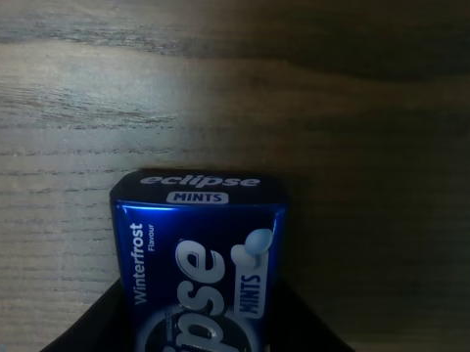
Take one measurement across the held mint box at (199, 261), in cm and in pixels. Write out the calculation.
True size: about 3.7 cm
Opposite edges: (119, 261), (277, 261)
Size in pixels = 277 - 119 = 158 px
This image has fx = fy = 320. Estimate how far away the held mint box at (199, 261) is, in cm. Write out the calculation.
Distance = focal length * true size / size in pixels = 320 * 3.7 / 158 = 7.5 cm
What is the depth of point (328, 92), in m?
0.084
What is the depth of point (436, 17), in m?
0.079
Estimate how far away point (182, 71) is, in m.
0.083
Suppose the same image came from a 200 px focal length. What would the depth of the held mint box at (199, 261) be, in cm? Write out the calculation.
Distance = focal length * true size / size in pixels = 200 * 3.7 / 158 = 4.7 cm
